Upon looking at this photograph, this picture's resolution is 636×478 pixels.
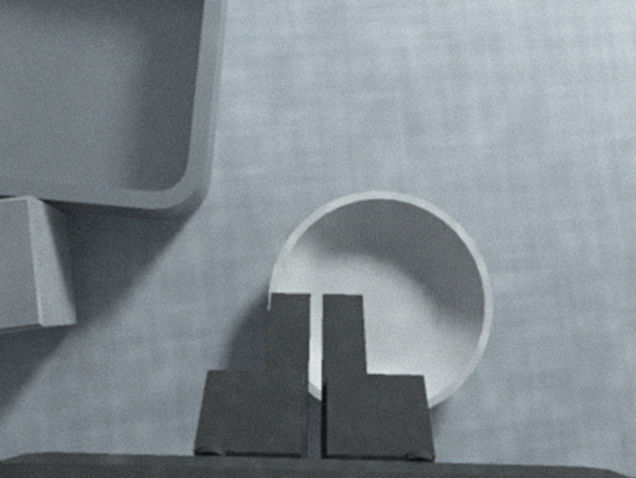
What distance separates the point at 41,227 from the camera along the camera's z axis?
0.219m

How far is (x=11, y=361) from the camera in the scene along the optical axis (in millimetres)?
245

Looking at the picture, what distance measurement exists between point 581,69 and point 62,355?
24.5cm

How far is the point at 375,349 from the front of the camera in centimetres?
25.6

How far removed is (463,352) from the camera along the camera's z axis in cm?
24.8

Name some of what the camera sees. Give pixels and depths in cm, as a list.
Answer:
- tray [65, 76]: 25.6 cm
- bowl [398, 284]: 26.0 cm

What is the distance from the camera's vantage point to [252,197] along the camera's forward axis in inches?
10.29

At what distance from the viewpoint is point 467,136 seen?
274mm

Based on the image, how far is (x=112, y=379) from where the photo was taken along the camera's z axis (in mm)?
248

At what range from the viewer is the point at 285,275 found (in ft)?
0.802

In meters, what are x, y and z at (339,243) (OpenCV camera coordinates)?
(0.008, 0.002, 0.257)

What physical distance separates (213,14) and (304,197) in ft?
0.255

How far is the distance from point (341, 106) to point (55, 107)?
0.115 metres

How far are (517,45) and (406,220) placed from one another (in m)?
0.094

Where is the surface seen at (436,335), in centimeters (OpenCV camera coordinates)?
(4.7, 3.8, 25.8)
